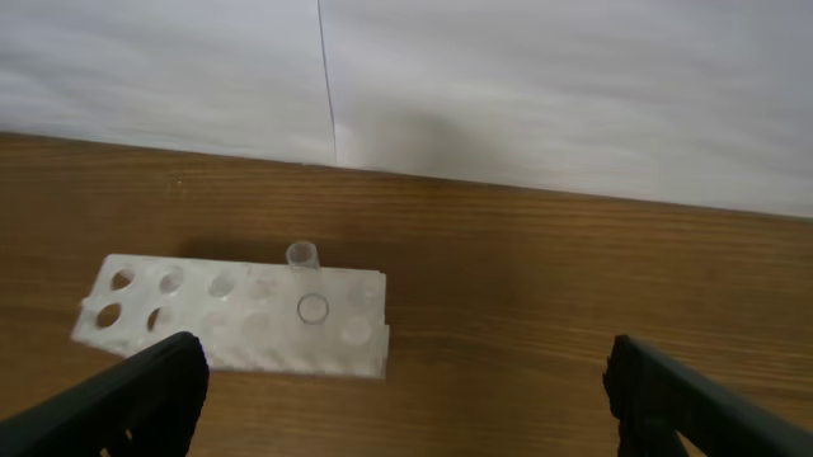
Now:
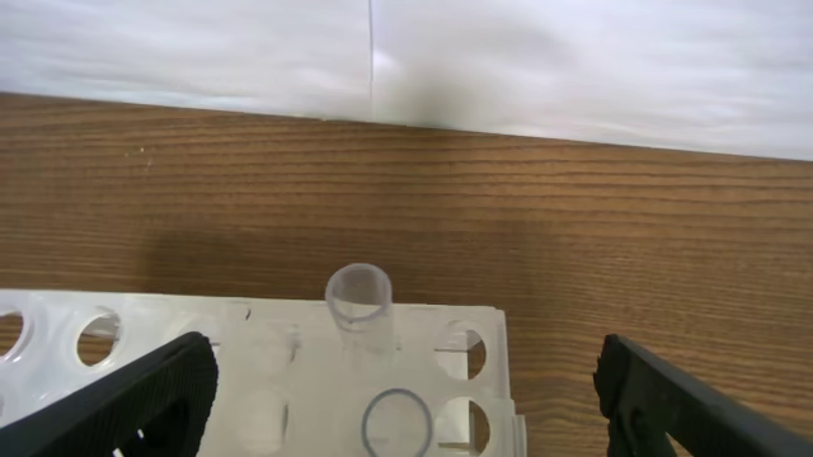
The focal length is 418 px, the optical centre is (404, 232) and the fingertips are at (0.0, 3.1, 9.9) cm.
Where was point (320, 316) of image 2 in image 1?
[287, 273]
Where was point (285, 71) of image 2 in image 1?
[273, 133]
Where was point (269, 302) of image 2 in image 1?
[261, 265]
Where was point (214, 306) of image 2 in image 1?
[231, 268]
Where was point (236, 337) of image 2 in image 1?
[244, 281]
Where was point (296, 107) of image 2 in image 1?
[284, 155]
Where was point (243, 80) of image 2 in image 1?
[249, 138]
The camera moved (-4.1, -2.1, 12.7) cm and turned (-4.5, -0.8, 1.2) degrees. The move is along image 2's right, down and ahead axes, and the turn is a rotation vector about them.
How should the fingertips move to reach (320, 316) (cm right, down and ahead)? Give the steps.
Match in image 1: (287, 273)
Lens distortion: small
Corrected for the turn = (287, 273) rotated by (4.5, 0.8, -1.2) degrees = (294, 242)
Shift in y = 242 - 316 = -74 px
Pixels from centre = 242 - 232 = 10 px
Depth = (focal length * move down - pixels from centre * move ahead) / shift = (418 * (-2.1) - 10 * 12.7) / (-74) = (-877.8 - 127) / (-74) = -1004.8 / (-74) = 13.6 cm
Right of the camera = (x - centre x) * depth / focal length = (320 - 404) * 13.6 / 418 = -2.7 cm
Down from the camera = (y - centre y) * depth / focal length = (316 - 232) * 13.6 / 418 = 2.7 cm
From the fingertips = (right, down, depth) - fingertips = (-2.7, 2.7, 13.6) - (0.0, 3.1, 9.9) = (-2.7, -0.4, 3.7) cm
Would closing now pinch that exact spot? no
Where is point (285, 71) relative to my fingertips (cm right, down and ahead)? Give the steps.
Match in image 1: (273, 133)
Lens distortion: small
Corrected for the turn = (273, 133) rotated by (4.5, 0.8, -1.2) degrees = (274, 101)
Shift in y = 101 - 71 = 30 px
Pixels from centre = 101 - 232 = -131 px
Depth = (focal length * move down - pixels from centre * move ahead) / shift = (418 * (-2.1) - (-131) * 12.7) / 30 = (-877.8 - (-1663.7)) / 30 = 785.9 / 30 = 26.2 cm
Right of the camera = (x - centre x) * depth / focal length = (285 - 404) * 26.2 / 418 = -7.5 cm
Down from the camera = (y - centre y) * depth / focal length = (71 - 232) * 26.2 / 418 = -10.1 cm
From the fingertips = (right, down, depth) - fingertips = (-7.5, -10.1, 26.2) - (0.0, 3.1, 9.9) = (-7.5, -13.2, 16.3) cm
Would closing now pinch that exact spot? no
